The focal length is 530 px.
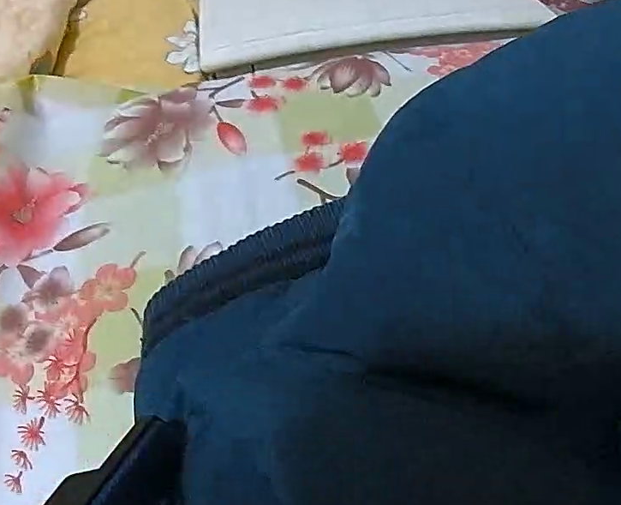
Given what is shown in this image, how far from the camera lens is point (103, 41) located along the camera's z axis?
723 mm

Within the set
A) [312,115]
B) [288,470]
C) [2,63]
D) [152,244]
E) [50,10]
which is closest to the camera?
[288,470]

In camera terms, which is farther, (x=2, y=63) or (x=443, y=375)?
(x=2, y=63)

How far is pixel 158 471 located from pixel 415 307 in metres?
0.064

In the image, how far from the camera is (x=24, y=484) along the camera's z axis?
0.588ft

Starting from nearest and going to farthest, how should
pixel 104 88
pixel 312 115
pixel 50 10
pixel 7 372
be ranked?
pixel 7 372
pixel 312 115
pixel 104 88
pixel 50 10

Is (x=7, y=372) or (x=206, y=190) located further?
(x=206, y=190)

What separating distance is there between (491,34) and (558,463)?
0.717m

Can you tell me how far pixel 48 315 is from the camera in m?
0.231

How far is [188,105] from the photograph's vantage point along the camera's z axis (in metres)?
0.322

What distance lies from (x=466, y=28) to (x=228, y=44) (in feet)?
1.077

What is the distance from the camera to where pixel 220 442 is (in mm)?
101

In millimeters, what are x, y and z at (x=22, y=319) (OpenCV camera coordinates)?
(-142, 31, 230)

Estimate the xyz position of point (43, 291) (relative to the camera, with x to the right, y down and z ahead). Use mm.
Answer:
(-135, 18, 240)

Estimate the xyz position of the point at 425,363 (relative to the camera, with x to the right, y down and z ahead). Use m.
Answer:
(0.023, 0.023, 0.103)

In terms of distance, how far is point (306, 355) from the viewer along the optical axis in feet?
0.359

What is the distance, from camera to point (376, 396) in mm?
101

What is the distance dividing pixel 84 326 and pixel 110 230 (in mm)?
57

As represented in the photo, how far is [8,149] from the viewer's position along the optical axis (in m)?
0.289

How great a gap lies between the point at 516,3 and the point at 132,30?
592mm

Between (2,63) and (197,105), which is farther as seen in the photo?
(2,63)

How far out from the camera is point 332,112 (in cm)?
30.3

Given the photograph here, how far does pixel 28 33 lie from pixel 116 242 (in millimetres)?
597
